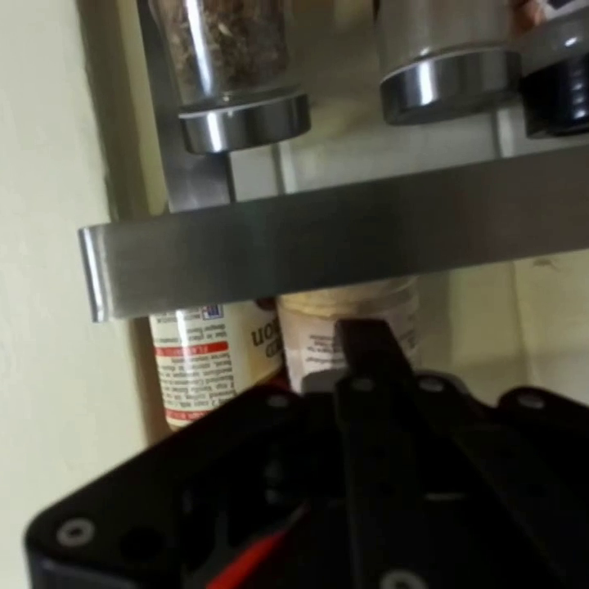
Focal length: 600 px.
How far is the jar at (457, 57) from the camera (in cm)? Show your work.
Physical size ≈ 4.0 cm
Edge pixels: (381, 63), (515, 53)
Apparent size = √((515 - 381)² + (63 - 53)²) = 134 px
Distance = focal length · physical size / apparent size = 600 · 4.0 / 134 = 17.9 cm
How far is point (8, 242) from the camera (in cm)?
21.7
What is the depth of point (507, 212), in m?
0.144
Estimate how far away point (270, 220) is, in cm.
14.7
